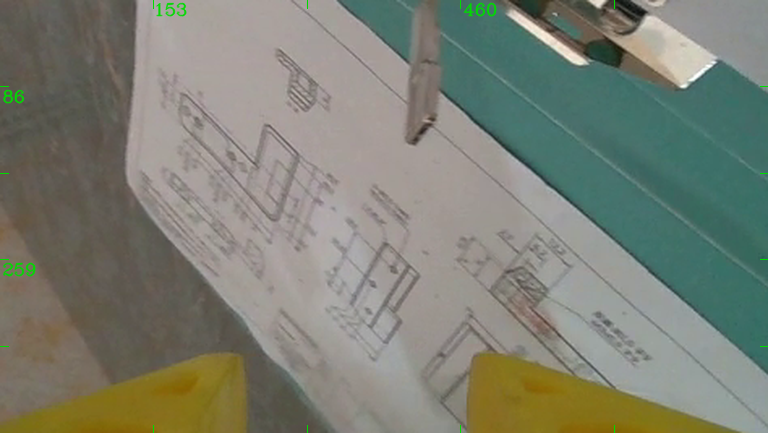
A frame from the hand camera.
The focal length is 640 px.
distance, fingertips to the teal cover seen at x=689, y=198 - 8.9 centimeters.
